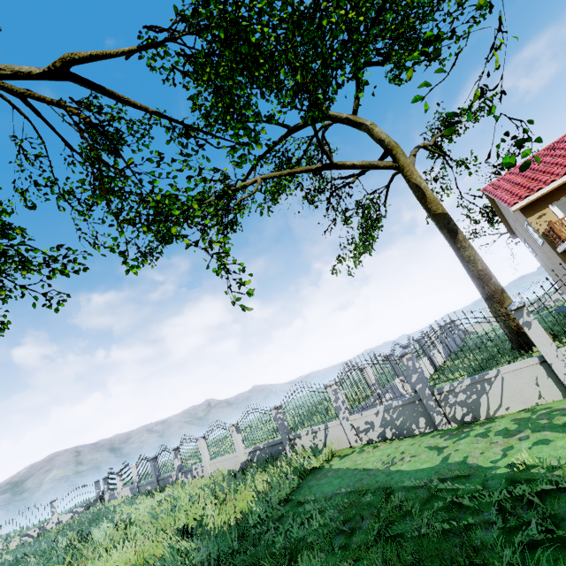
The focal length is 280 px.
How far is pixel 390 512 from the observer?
16.0 feet

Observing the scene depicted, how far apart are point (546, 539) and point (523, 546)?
0.88 ft

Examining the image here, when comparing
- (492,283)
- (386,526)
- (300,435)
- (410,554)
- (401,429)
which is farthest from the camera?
(492,283)

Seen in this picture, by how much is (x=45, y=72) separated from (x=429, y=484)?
12.5 meters

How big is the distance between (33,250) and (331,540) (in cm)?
1166

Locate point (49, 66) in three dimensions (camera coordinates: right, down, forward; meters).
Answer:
(-5.66, -5.25, 6.87)

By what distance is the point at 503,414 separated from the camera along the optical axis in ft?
24.8

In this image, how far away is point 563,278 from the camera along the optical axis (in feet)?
56.1

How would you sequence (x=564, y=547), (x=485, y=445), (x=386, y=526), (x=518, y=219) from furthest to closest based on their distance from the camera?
(x=518, y=219) > (x=485, y=445) > (x=386, y=526) > (x=564, y=547)

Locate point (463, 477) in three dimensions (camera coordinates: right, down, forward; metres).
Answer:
(3.33, 3.58, 5.21)

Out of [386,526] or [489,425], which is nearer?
[386,526]

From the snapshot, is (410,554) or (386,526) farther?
(386,526)

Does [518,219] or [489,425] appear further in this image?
[518,219]

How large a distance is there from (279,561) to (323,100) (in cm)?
1220

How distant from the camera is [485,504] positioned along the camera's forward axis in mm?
4250

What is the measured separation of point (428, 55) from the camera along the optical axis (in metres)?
4.00

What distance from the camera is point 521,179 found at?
16828 mm

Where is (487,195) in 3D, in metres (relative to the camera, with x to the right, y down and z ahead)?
(14.90, -6.40, 20.59)

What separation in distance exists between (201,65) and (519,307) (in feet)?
38.2

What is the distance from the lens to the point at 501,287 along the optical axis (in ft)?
47.2

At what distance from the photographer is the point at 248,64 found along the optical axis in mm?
9086

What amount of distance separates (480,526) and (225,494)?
31.0 feet

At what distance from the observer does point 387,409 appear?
9.45m
